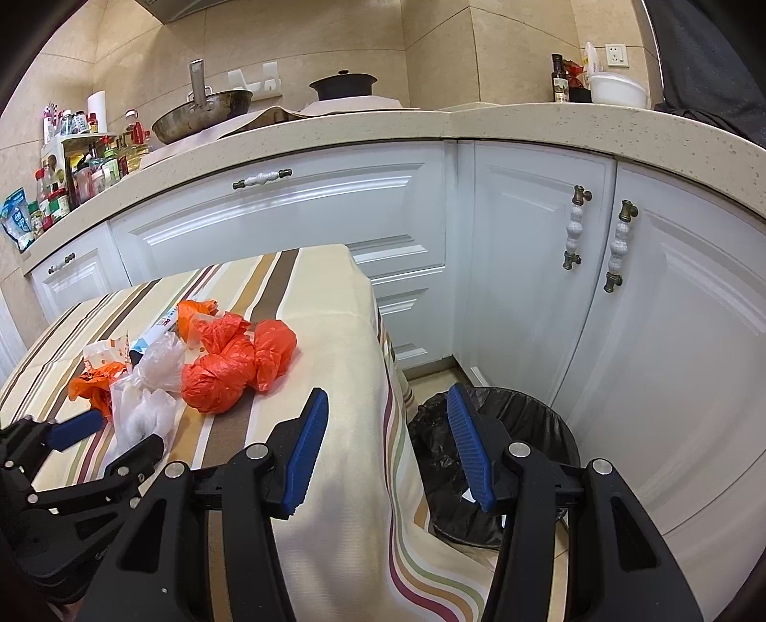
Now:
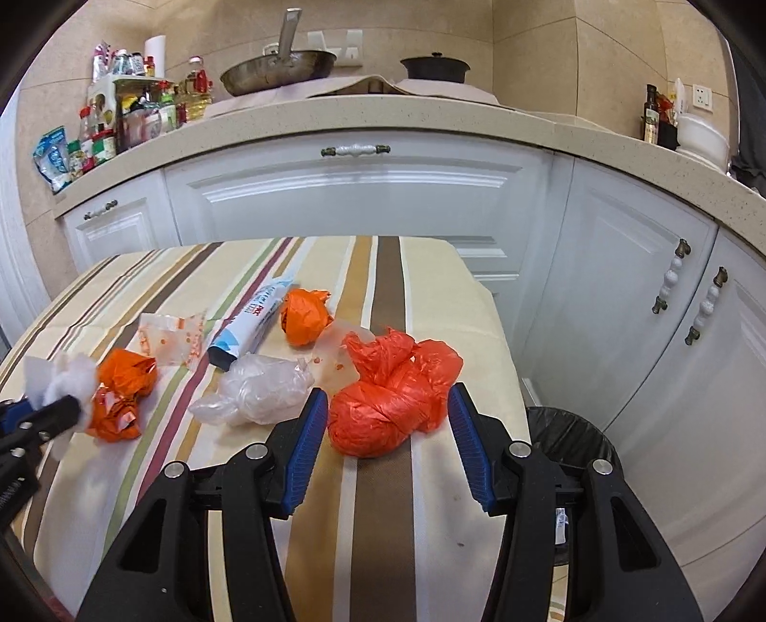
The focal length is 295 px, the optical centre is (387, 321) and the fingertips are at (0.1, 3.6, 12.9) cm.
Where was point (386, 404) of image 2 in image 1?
[213, 365]
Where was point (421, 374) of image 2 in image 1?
[247, 343]
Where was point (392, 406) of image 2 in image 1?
[217, 366]
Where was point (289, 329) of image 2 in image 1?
[181, 331]
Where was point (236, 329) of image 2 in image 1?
[149, 337]
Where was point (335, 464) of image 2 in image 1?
[198, 422]
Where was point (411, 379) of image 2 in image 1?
[236, 347]
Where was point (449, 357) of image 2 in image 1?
[277, 330]
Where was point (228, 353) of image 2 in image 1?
[139, 353]
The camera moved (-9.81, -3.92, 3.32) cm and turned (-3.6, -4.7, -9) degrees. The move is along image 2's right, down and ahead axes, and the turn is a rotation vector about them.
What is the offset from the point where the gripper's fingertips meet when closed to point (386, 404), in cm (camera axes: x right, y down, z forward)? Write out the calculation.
In image 1: (213, 365)
Lens distortion: too large to triangulate
Estimated depth ≈ 13.8 cm
Right of the camera = (x - centre x) × depth / focal length = (386 - 387) × 13.8 / 295 = 0.0 cm
Down from the camera = (y - centre y) × depth / focal length = (404 - 321) × 13.8 / 295 = 3.9 cm
From the fingertips = (right, down, depth) - fingertips = (0.0, 3.9, 13.8) - (0.1, 3.6, 12.9) = (-0.1, 0.3, 0.9) cm
Between the fingers? maybe
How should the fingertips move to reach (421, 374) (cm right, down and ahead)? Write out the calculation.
In image 1: (247, 343)
Lens distortion: too large to triangulate
Estimated depth ≈ 15.8 cm
Right of the camera = (x - centre x) × depth / focal length = (421 - 387) × 15.8 / 295 = 1.8 cm
Down from the camera = (y - centre y) × depth / focal length = (374 - 321) × 15.8 / 295 = 2.8 cm
From the fingertips = (right, down, depth) - fingertips = (1.8, 2.8, 15.8) - (0.1, 3.6, 12.9) = (1.7, -0.8, 2.9) cm
Between the fingers? no
